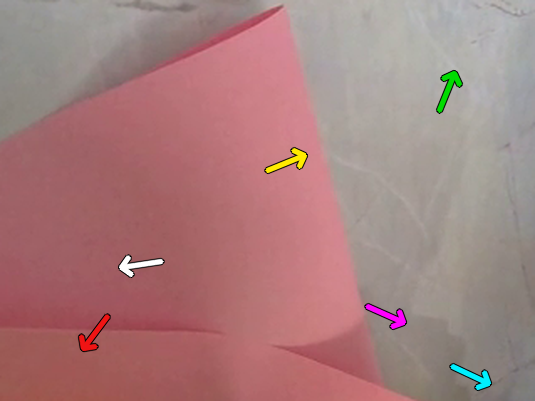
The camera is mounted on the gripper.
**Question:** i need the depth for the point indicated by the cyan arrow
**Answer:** roughly 14.3cm

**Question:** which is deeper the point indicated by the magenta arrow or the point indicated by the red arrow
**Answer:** the point indicated by the magenta arrow

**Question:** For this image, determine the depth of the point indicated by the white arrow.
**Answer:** roughly 7.4cm

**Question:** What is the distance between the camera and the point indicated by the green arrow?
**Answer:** roughly 11.4cm

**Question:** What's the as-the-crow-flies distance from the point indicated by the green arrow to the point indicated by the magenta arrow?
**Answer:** roughly 4.4cm

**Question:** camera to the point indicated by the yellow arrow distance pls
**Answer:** roughly 9.1cm

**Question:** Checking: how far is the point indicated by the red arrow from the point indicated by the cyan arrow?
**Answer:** roughly 10.2cm

